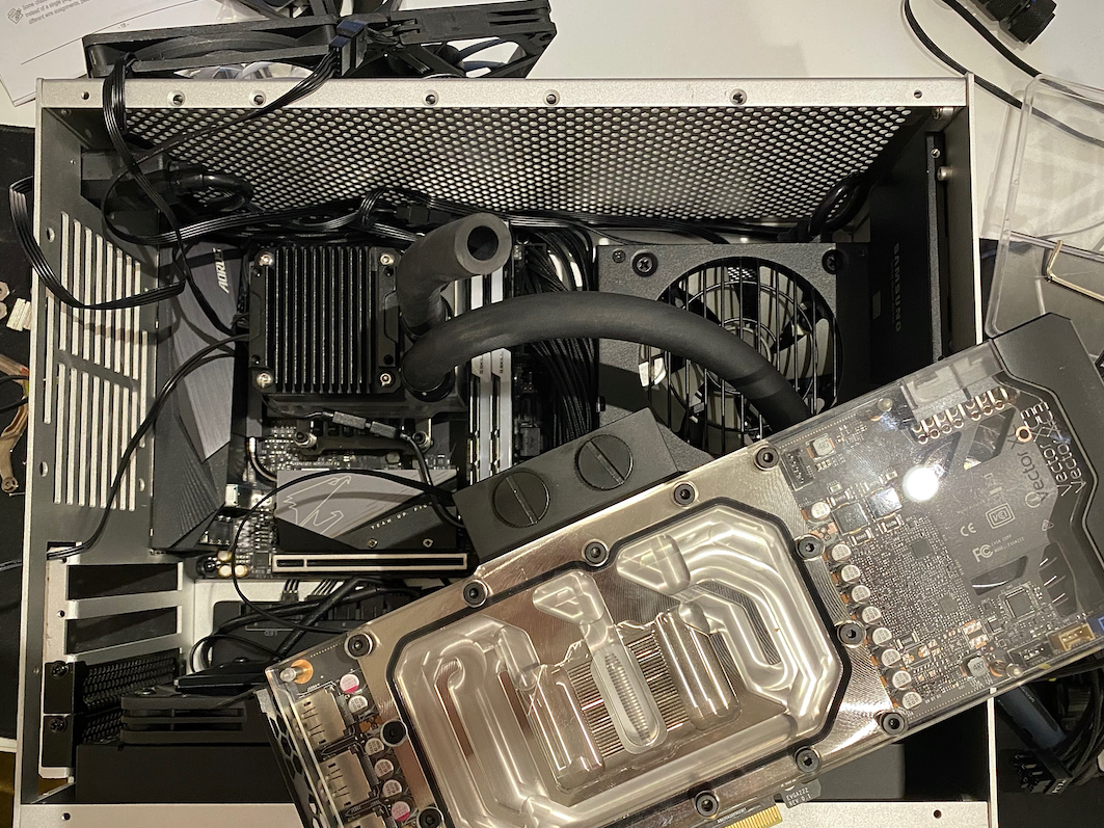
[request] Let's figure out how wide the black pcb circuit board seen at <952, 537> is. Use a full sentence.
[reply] In reality, the black pcb circuit board seen at <952, 537> is 0.114 m wide.
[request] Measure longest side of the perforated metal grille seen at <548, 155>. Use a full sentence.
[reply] Along its longest axis, the perforated metal grille seen at <548, 155> measures 0.310 m.
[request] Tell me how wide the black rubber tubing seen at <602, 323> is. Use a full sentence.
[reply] The black rubber tubing seen at <602, 323> has a width of 0.015 m.
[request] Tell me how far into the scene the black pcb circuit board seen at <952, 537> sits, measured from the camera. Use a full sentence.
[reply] In camera coordinates, the black pcb circuit board seen at <952, 537> has a depth of 0.333 m.
